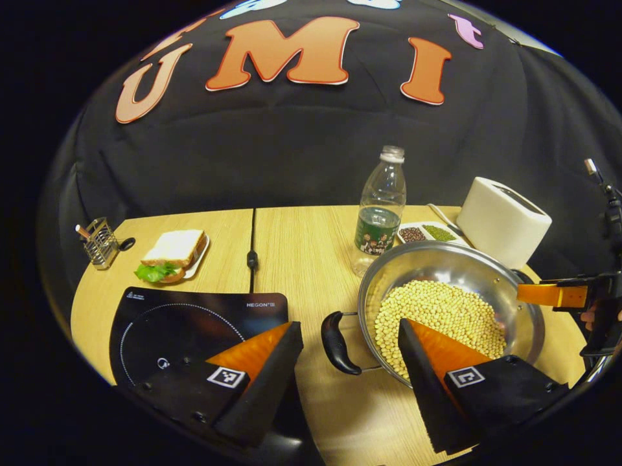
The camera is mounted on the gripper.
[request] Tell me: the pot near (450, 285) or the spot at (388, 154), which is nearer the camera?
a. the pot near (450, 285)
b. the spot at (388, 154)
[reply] b
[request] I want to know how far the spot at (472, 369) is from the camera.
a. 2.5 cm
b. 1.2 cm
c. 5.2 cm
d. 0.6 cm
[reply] c
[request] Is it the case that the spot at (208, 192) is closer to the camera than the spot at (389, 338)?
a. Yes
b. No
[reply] b
